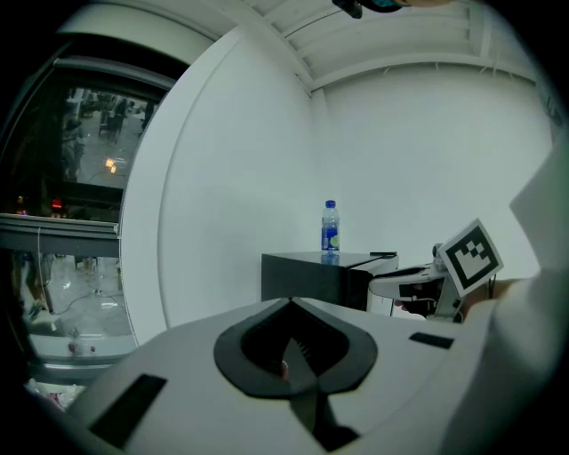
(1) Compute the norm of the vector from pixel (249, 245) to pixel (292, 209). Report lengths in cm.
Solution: 32.7 cm
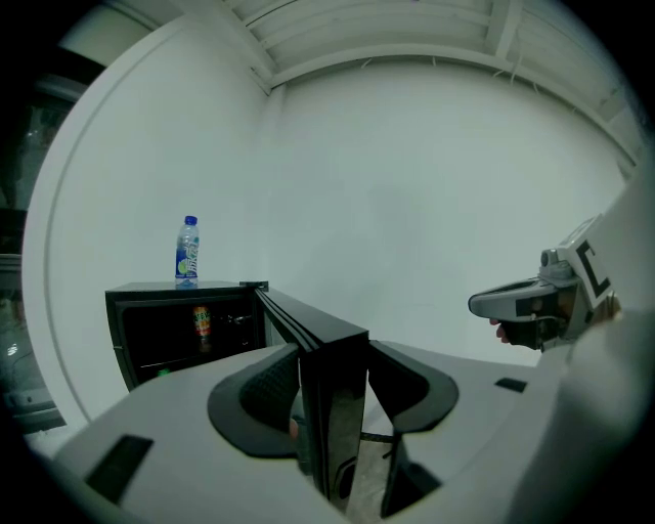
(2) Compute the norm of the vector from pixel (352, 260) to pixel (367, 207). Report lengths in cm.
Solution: 25.8 cm
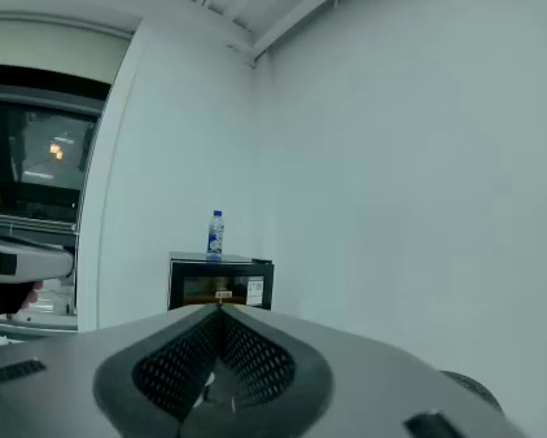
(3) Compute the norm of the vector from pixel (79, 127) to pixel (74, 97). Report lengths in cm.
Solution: 22.1 cm
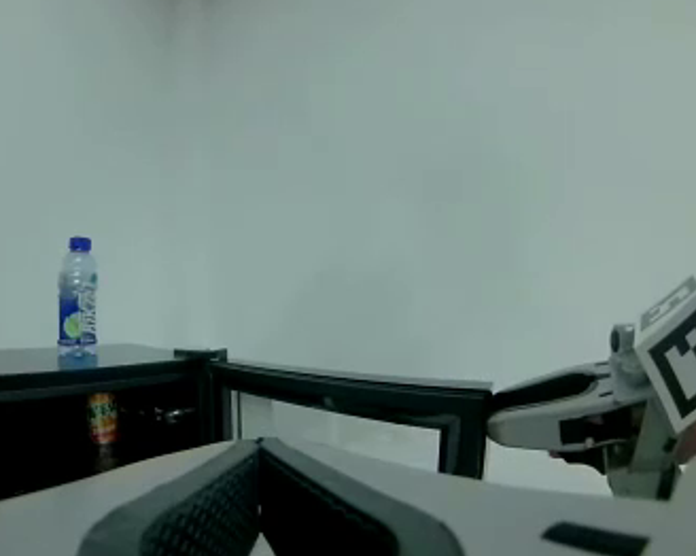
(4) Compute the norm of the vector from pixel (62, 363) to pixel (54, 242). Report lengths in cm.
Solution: 42.5 cm
